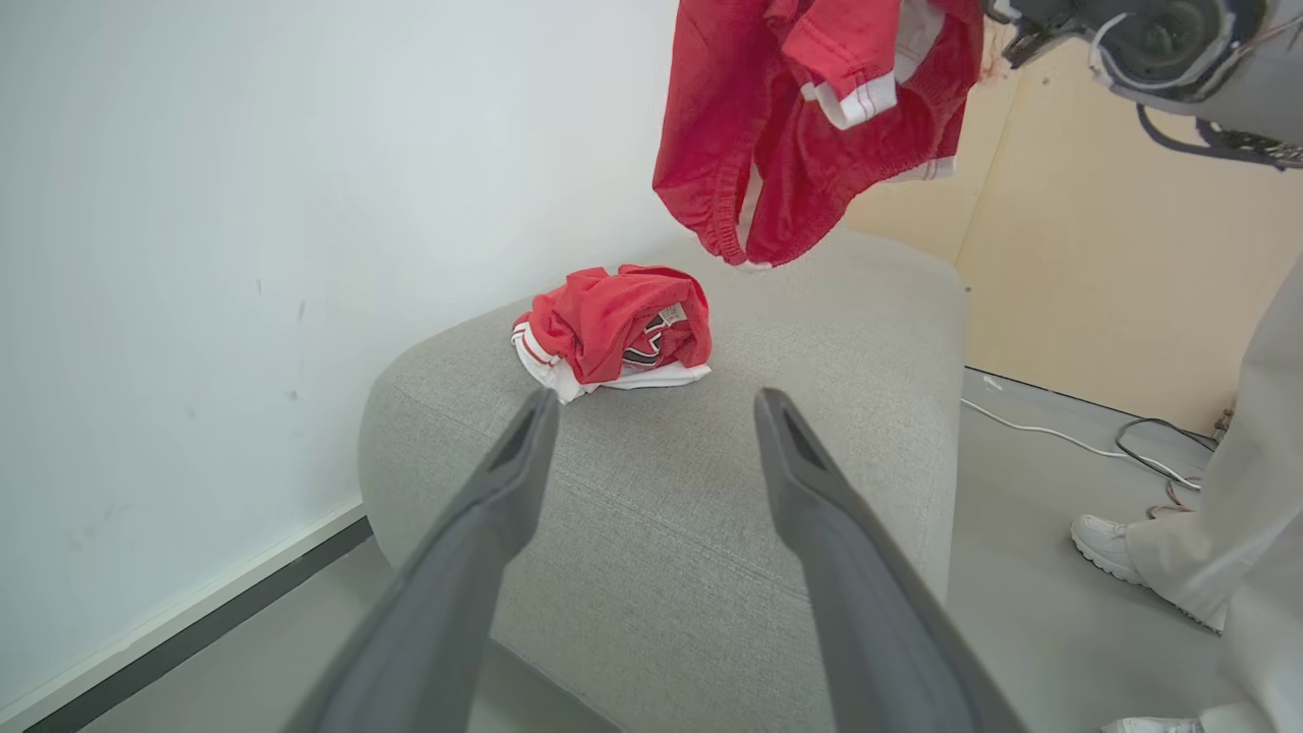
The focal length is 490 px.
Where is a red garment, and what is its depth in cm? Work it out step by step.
Location: (617, 322)
Edge pixels: (534, 336), (707, 306)
Span in the image = sqrt((707 - 534)**2 + (336 - 306)**2) = 176 px
Real span ~ 14.9 cm
Depth = focal length * real span / span in the image = 490 * 14.9 / 176 = 41.5 cm
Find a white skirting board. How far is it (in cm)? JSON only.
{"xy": [260, 566], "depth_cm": 55.5}
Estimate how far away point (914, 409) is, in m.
0.49
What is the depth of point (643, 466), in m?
0.39
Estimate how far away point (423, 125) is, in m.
0.58
